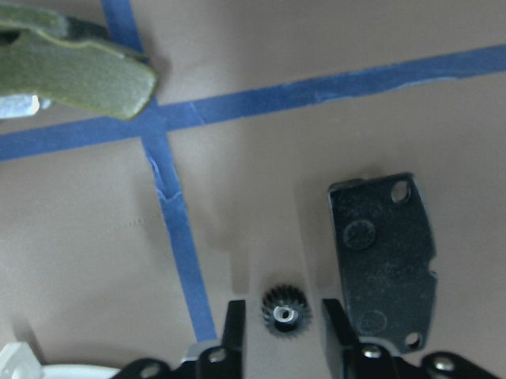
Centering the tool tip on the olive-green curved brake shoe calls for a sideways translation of 2.9 in to the left.
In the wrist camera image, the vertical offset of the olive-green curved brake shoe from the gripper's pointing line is 4.1 in up.
